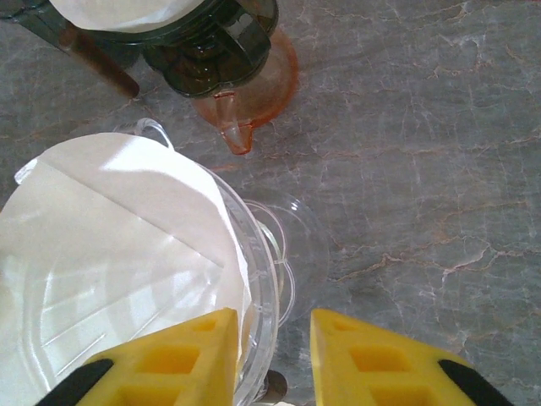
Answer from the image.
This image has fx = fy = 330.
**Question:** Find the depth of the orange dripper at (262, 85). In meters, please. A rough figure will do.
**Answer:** 0.30 meters.

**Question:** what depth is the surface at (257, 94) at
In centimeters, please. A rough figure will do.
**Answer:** 30 centimeters.

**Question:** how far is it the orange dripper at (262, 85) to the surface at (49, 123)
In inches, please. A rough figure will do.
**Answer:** 10 inches.

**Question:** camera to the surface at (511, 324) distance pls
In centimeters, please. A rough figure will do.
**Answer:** 25 centimeters.

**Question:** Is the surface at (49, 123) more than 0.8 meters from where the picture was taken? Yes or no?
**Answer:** No.

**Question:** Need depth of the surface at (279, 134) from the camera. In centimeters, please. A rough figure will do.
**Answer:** 30 centimeters.

